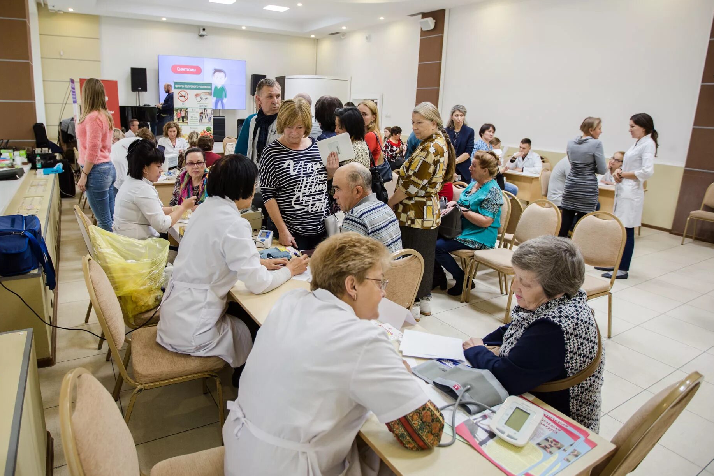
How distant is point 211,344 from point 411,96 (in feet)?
30.7

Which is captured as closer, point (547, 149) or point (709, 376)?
point (709, 376)

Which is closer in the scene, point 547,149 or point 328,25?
point 547,149

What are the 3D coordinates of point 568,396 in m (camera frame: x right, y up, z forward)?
(0.73, -0.55, 1.62)

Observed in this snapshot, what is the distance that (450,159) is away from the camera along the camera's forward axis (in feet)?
11.3

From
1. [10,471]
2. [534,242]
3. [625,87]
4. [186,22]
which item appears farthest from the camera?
[186,22]

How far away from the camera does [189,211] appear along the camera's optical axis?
12.4ft

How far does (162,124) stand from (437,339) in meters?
10.6

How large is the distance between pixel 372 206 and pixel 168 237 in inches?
87.3

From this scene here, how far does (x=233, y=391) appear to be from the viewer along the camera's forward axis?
265 centimetres

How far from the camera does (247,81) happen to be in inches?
499

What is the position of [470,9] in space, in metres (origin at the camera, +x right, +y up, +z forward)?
(2.17, 4.39, 9.02)

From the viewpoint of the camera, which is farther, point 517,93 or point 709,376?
point 517,93

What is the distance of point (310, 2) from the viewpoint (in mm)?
9585

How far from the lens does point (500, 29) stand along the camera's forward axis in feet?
28.1

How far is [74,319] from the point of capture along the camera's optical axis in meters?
3.46

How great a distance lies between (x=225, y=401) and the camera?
8.48 ft

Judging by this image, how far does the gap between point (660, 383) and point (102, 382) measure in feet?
11.2

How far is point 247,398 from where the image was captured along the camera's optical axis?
51.5 inches

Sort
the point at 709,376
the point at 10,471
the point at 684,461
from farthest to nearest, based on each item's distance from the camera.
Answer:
1. the point at 709,376
2. the point at 684,461
3. the point at 10,471

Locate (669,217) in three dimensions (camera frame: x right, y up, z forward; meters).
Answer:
(4.58, 0.29, 6.89)

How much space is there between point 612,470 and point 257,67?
13141mm

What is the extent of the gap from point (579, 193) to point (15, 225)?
4.94 meters
